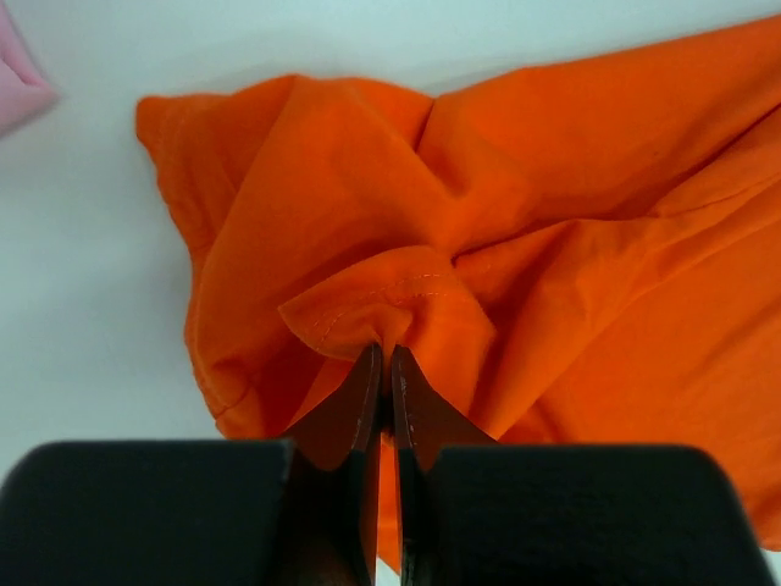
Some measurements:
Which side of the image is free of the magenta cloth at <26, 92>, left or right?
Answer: right
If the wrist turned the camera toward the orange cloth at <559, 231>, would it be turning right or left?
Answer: right
